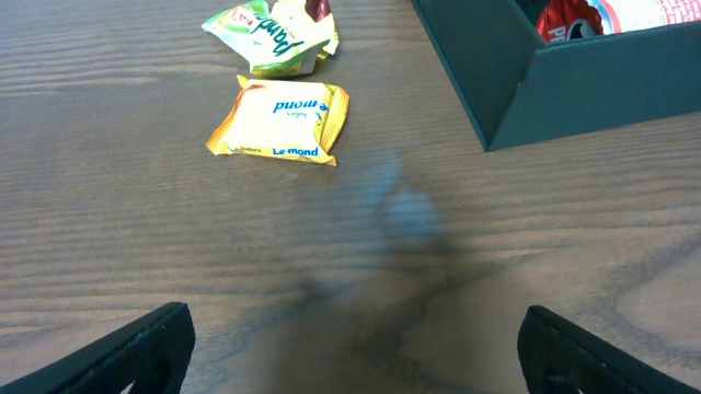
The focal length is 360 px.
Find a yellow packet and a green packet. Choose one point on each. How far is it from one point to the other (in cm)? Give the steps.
Yellow packet: at (283, 122), depth ~ 21.7 cm
Green packet: at (278, 45), depth ~ 23.7 cm
Offset across the image ~ 5.6 cm
Depth offset = 23.7 - 21.7 = 2.0 cm
Total distance = sqrt(offset across the image**2 + depth offset**2) = sqrt(5.6**2 + 2.0**2) = 5.9 cm
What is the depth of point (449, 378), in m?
0.165
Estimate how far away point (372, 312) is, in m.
0.181
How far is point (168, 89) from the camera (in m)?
0.270
